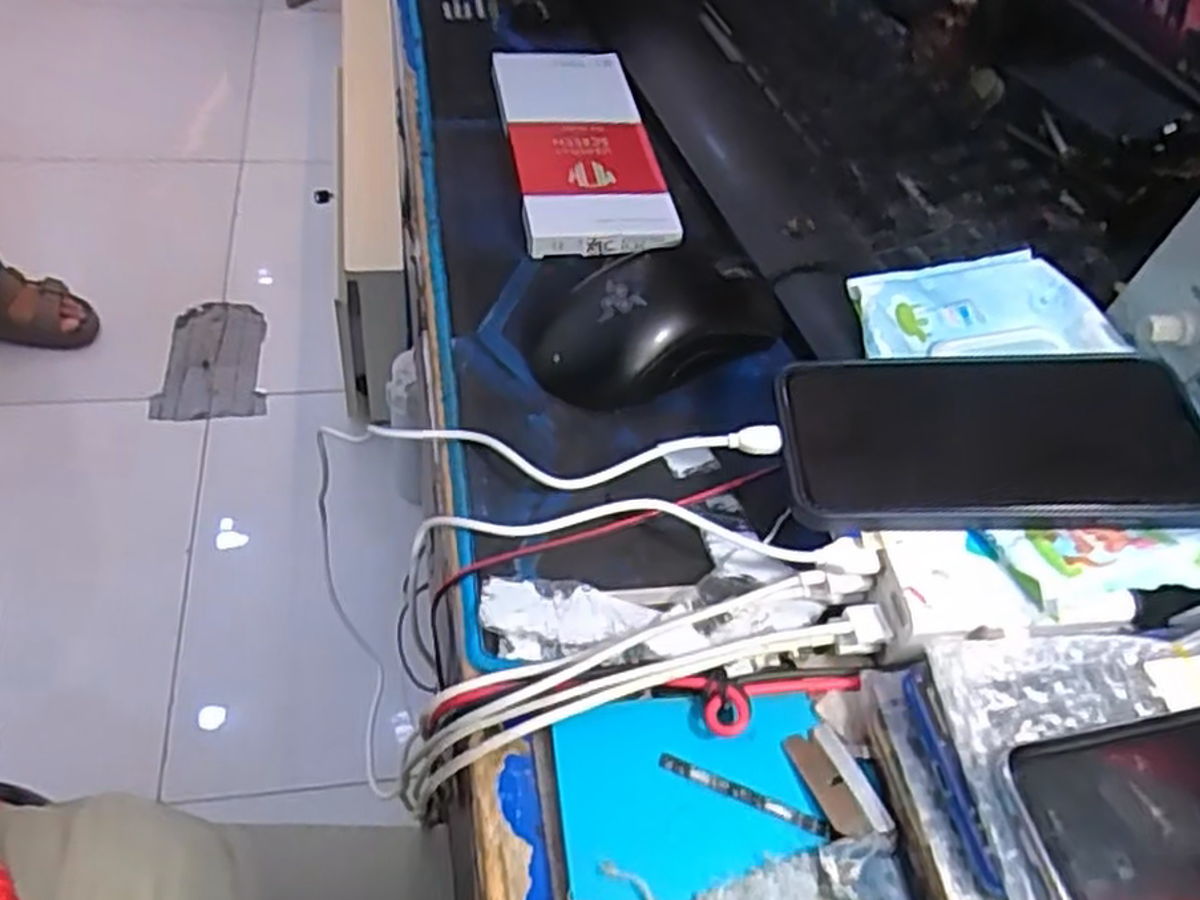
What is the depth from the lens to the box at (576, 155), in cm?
53.3
